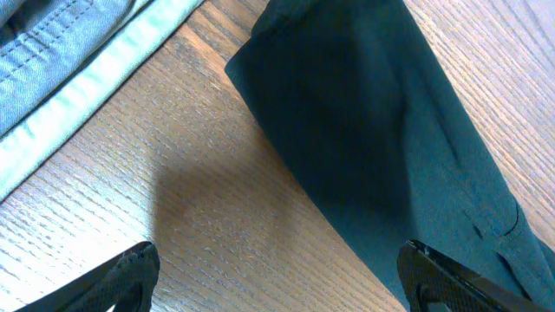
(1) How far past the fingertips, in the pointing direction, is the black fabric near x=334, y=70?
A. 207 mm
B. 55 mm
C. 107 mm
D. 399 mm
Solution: C
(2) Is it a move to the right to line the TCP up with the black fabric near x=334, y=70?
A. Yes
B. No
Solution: A
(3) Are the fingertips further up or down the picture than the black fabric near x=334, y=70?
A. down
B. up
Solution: A
